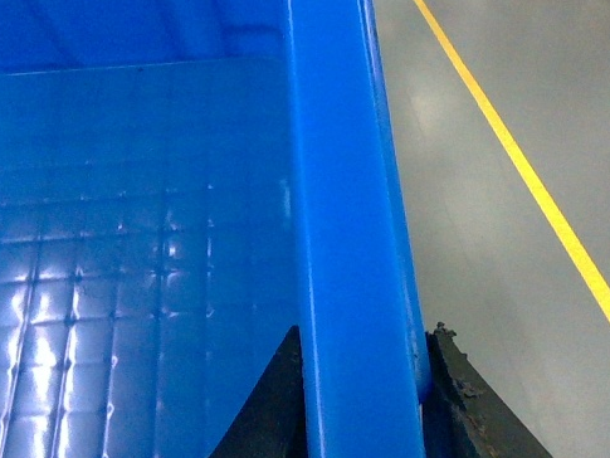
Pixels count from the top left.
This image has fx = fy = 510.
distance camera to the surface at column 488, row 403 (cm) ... 7
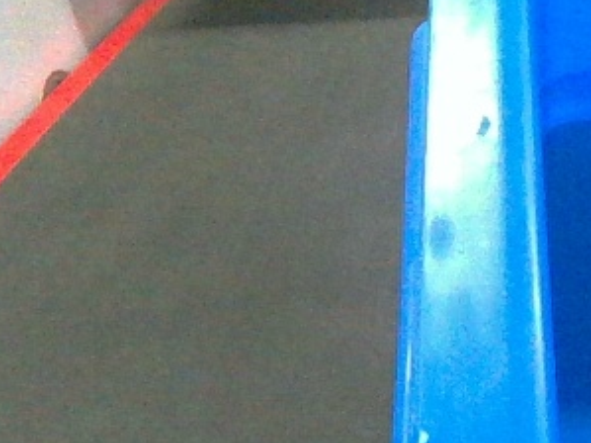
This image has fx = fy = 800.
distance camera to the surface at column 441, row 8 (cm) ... 13
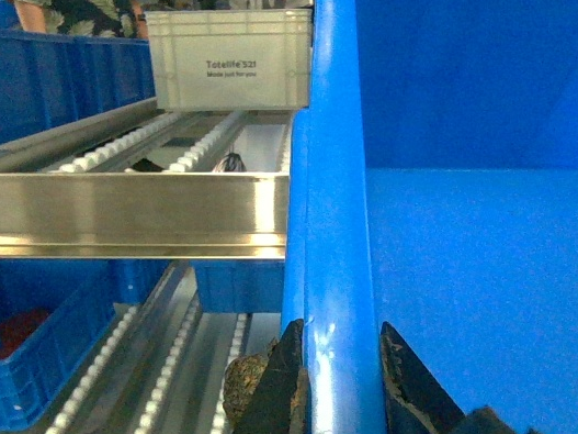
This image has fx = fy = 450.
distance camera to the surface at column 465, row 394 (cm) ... 24
